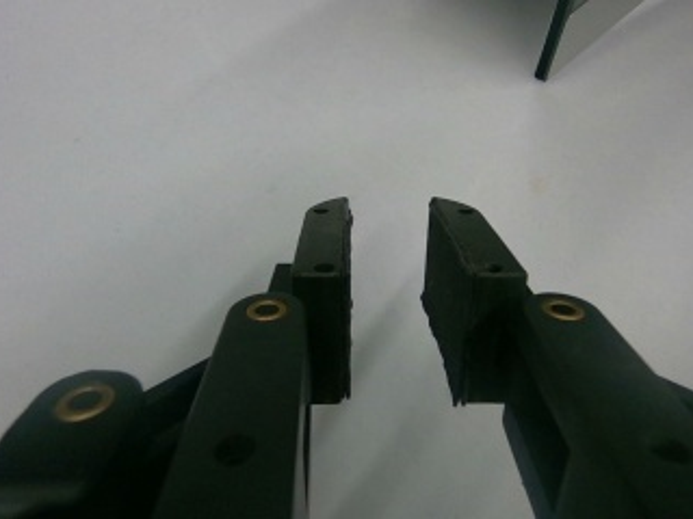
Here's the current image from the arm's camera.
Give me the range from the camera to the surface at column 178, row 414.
I'd estimate 6.7 cm.
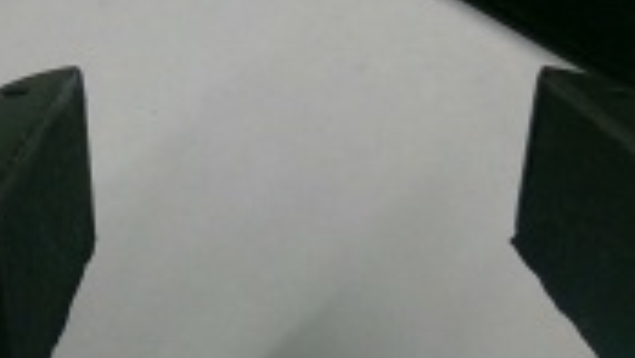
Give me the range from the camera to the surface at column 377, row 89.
I'd estimate 17.4 cm.
